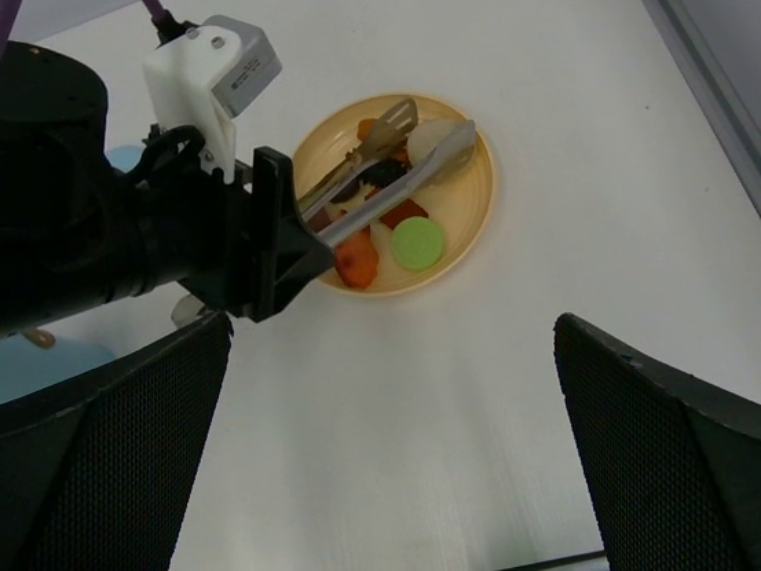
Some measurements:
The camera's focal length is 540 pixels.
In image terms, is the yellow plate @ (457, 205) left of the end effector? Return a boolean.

false

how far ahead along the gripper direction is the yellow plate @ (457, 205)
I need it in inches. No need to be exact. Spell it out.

ten inches

